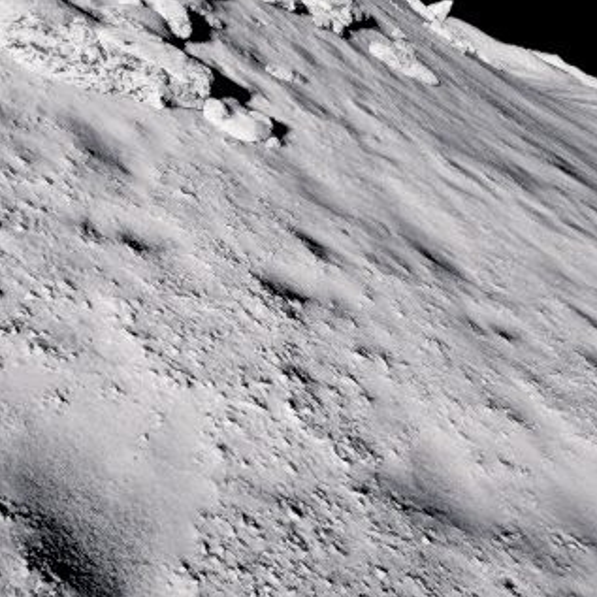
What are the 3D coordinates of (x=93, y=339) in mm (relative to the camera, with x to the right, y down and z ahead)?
(-1446, 301, 4139)

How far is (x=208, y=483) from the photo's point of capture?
364 cm

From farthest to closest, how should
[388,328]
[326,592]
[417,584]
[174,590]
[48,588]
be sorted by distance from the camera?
[388,328] → [417,584] → [326,592] → [174,590] → [48,588]

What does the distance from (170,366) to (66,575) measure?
1688 mm

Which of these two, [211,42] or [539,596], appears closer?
[539,596]

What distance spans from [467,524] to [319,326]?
2.02 metres

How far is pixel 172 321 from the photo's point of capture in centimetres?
461

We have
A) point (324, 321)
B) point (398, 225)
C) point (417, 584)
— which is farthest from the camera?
point (398, 225)

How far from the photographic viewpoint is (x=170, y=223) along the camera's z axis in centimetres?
558

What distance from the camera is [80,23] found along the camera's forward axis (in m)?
7.37

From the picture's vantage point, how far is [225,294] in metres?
5.13

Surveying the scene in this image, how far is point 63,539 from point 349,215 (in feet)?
17.6

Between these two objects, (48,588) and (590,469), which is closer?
(48,588)

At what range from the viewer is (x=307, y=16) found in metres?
14.5

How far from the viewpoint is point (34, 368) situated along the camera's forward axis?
3760 mm

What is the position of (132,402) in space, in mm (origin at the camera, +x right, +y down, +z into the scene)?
(-1102, 693, 3884)

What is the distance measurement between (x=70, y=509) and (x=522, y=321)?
5.75m

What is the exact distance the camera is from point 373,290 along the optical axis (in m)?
6.27

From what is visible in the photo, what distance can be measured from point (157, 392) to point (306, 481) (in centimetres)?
117

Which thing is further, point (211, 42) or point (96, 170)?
point (211, 42)

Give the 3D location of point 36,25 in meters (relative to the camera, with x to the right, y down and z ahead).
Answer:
(-2.99, -3.07, 6.96)

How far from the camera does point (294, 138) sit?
875 cm

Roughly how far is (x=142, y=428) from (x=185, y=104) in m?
5.11
